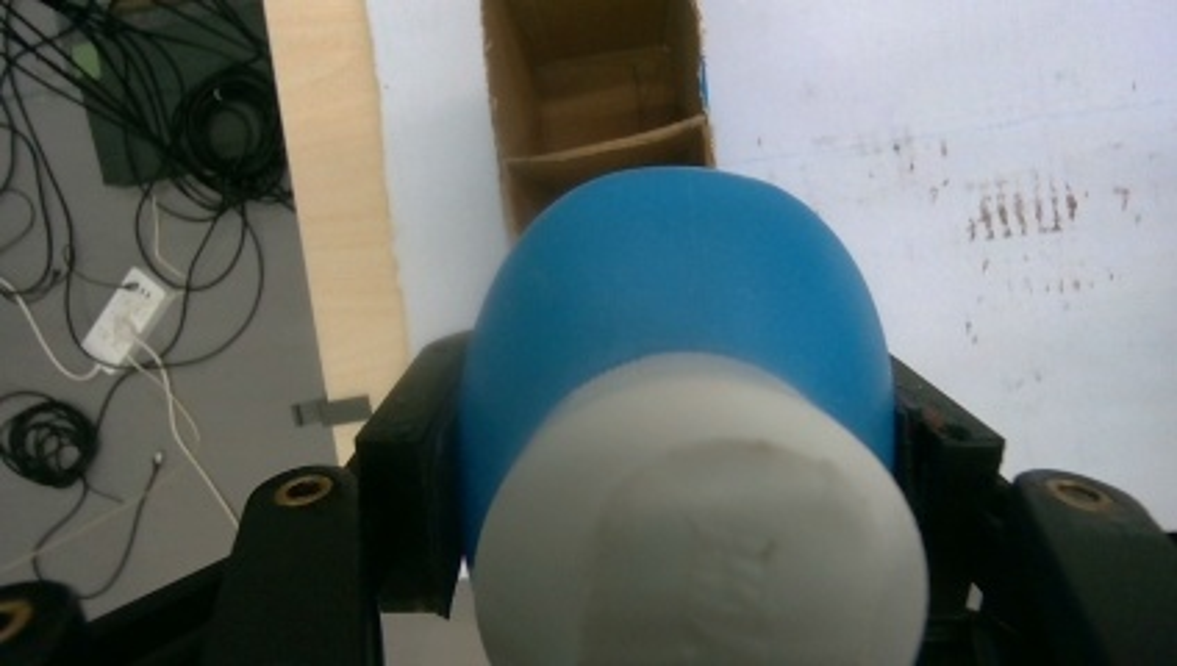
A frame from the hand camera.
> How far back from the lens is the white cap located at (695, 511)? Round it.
The camera is 5 cm from the white cap located at (695, 511).
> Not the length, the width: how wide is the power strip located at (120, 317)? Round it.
I'd put it at 11 cm.
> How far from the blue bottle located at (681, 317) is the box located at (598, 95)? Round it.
Estimated: 40 cm.
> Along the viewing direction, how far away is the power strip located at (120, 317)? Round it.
The camera is 120 cm from the power strip located at (120, 317).
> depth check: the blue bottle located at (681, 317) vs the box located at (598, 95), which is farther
Farther: the box
